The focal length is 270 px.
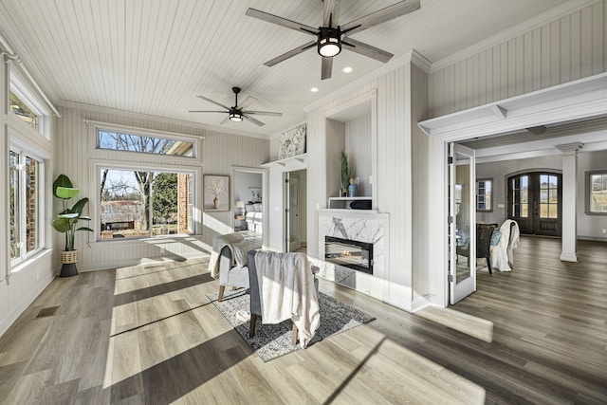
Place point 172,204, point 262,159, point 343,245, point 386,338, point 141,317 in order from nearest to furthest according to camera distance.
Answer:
point 386,338, point 141,317, point 343,245, point 172,204, point 262,159

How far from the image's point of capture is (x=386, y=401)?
1843 millimetres

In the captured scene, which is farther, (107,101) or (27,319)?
(107,101)

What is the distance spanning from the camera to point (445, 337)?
2.70m

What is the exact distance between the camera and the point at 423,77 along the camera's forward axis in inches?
142

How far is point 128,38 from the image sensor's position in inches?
121

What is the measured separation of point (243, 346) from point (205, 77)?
3660mm

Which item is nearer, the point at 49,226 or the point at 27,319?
the point at 27,319

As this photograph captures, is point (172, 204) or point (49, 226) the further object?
point (172, 204)

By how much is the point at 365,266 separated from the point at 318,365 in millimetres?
1951

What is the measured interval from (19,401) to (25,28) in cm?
354

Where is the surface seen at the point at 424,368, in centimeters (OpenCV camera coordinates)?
(98, 135, 220)

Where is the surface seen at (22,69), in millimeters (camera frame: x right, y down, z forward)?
(-3521, -1662, 3379)

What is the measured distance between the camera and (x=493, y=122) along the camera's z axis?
3014 mm

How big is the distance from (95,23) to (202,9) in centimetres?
120

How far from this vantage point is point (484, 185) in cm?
1104

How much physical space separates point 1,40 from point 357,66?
3.92m

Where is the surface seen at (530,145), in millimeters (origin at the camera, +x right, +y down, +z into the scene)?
(4840, -1212, 5750)

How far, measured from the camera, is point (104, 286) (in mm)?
4250

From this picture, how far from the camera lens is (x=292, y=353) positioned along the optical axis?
2.43m

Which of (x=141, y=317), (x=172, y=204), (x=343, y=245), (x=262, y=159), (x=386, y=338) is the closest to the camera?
(x=386, y=338)

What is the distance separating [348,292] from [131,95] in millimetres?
4951

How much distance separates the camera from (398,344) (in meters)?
2.56
